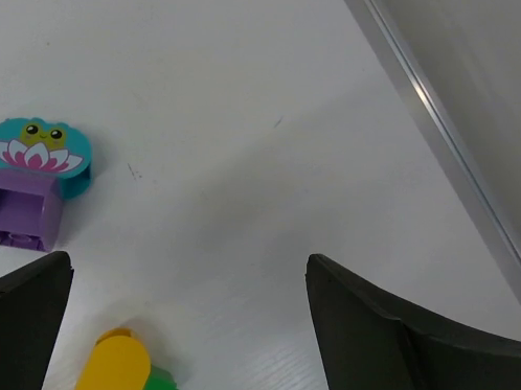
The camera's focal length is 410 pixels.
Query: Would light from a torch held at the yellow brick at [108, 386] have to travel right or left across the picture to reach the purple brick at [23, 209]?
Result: left
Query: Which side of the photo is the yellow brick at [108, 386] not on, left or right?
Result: right
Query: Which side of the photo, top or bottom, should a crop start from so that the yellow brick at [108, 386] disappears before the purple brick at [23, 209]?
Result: bottom
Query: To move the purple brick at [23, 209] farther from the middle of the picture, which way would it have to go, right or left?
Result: left
